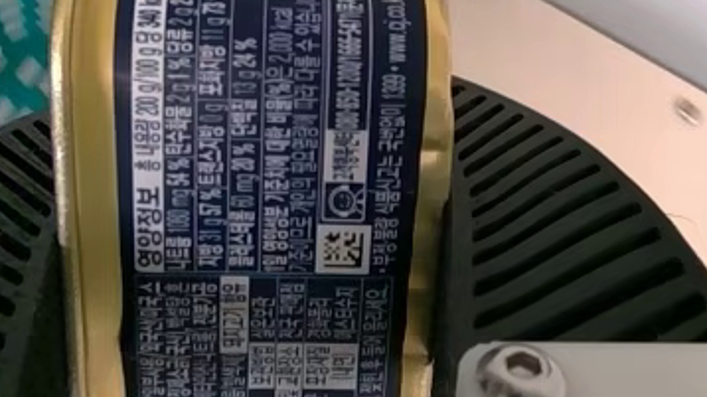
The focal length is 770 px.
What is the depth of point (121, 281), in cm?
9.8
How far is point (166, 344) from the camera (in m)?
0.100
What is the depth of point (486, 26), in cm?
46.2
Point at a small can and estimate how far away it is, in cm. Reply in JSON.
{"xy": [249, 97], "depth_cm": 9.5}
